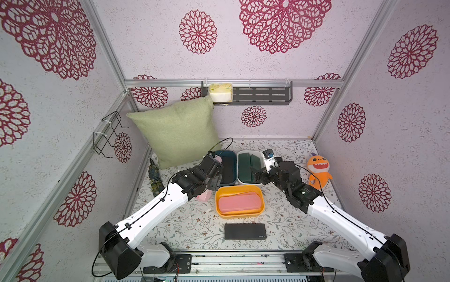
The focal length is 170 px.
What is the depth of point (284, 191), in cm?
61.5
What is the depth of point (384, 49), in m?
0.736
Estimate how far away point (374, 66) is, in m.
0.790
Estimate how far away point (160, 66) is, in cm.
89.8
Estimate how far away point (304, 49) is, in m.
0.841
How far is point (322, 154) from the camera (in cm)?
118.7
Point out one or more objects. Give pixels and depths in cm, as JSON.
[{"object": "yellow white sponge", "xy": [219, 92], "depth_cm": 91.7}]
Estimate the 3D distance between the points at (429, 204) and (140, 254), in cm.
91.8
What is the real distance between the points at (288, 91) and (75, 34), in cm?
96.5
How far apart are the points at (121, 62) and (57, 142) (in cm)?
51.7
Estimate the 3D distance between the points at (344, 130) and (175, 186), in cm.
98.8
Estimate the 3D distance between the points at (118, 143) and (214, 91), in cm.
58.1
